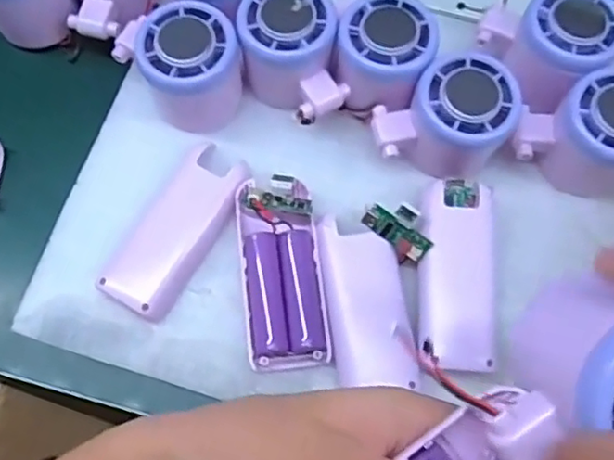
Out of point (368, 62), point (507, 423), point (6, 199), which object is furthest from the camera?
point (6, 199)

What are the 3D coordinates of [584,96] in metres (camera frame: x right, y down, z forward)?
(0.149, -0.071, 0.327)

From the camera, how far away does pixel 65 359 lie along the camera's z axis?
342 mm

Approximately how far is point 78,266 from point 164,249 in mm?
51

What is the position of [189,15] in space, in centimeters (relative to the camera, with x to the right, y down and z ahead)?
(-6.5, -11.9, 33.8)

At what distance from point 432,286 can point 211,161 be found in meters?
0.146

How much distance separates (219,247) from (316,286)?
0.063 meters

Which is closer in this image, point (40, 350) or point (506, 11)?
point (40, 350)

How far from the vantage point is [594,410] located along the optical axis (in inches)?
6.85

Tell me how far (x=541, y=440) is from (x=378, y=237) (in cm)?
16.0

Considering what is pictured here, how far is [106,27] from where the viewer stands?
0.373 metres

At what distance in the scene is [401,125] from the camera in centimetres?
34.4

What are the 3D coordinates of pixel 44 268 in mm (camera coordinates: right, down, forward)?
(-150, 22, 349)

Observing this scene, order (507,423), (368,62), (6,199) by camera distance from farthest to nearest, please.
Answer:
1. (6,199)
2. (368,62)
3. (507,423)

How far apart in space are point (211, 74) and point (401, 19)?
108 mm

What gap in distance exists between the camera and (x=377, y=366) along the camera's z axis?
0.318 meters

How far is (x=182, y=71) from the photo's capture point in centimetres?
32.8

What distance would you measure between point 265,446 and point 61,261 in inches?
7.90

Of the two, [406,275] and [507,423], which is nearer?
[507,423]

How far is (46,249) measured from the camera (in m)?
0.353

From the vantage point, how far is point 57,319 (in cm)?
34.0

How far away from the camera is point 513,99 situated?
0.326 m
